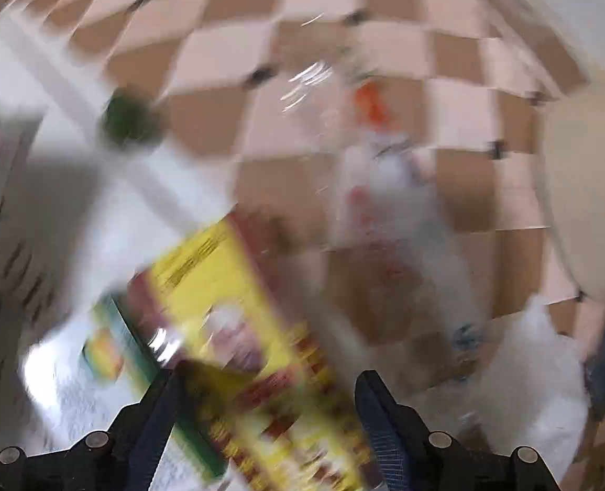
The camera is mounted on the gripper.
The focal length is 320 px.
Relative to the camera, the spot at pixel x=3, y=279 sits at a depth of 5 inches.
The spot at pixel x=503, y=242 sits 6 inches from the camera.
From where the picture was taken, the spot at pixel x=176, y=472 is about 5 inches away.
